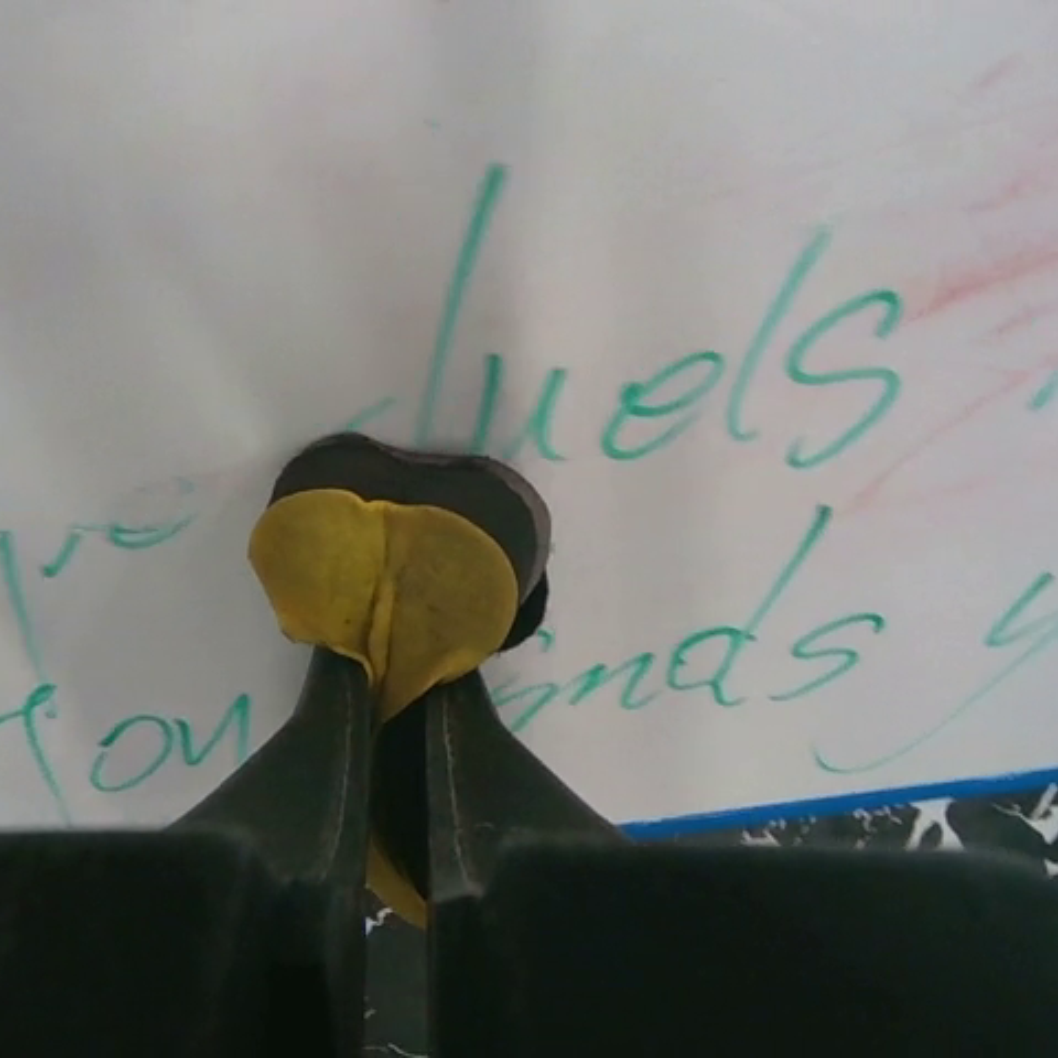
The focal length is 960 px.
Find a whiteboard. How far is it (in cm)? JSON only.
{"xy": [858, 276], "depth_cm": 11.8}
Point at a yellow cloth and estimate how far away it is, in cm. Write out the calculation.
Pixel: (384, 574)
Endpoints: (296, 493), (472, 670)
Apparent size = √((472 - 296)² + (670 - 493)²) = 250 px
Physical size ≈ 3.0 cm
Depth = focal length × physical size / apparent size = 960 × 3.0 / 250 = 11.5 cm
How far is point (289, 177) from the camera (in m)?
0.109
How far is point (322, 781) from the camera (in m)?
0.090
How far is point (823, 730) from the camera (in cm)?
17.8
